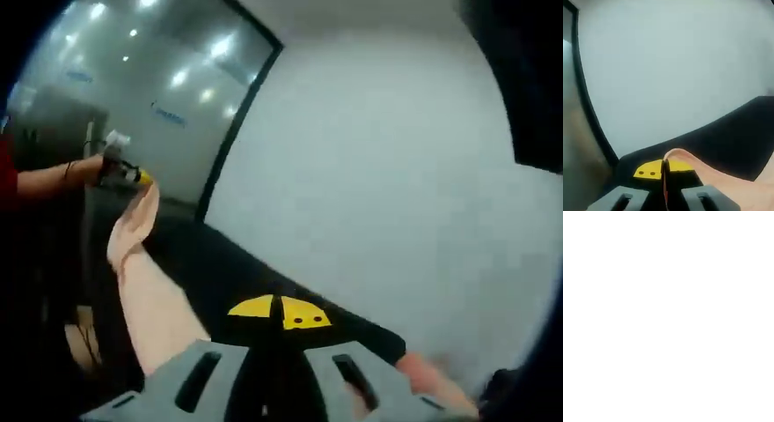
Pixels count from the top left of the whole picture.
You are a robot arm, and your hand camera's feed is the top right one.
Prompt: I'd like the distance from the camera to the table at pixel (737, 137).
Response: 39.3 centimetres

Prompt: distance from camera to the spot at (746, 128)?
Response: 41.4 centimetres

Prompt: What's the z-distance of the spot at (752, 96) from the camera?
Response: 72.1 centimetres

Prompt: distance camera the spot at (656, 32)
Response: 62.4 centimetres

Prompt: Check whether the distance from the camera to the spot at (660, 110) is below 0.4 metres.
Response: no

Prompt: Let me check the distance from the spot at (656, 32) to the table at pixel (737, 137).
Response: 78.9 centimetres

